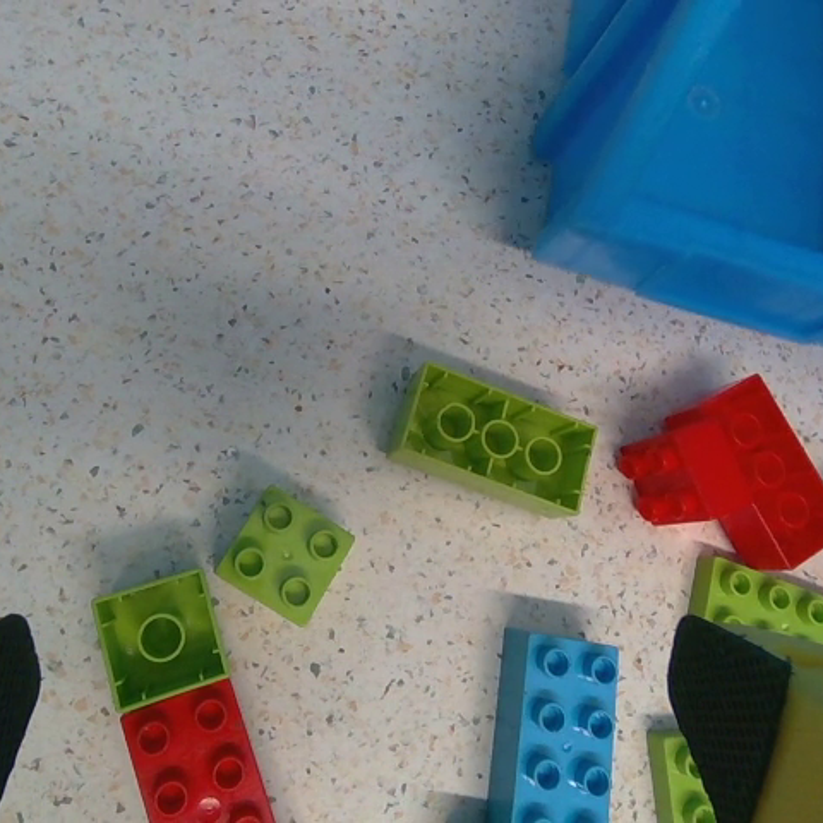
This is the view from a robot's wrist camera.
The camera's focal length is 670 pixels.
To point right at the blue brick located at (x=551, y=720), the image-frame shift for the gripper is down.
Of the two candidates, the long upturned green brick located at (x=496, y=438) and the red brick located at (x=729, y=472), the one nearest the TCP is the long upturned green brick.
The lateral correction needed for the blue brick located at (x=551, y=720) is to the right.
Relative to my fingers, the small green brick located at (x=285, y=551) is on my left.
The approach depth from the fingertips to the blue brick located at (x=551, y=720) is about 7.2 cm.
The approach depth from the fingertips to the small green brick located at (x=285, y=551) is about 9.2 cm.
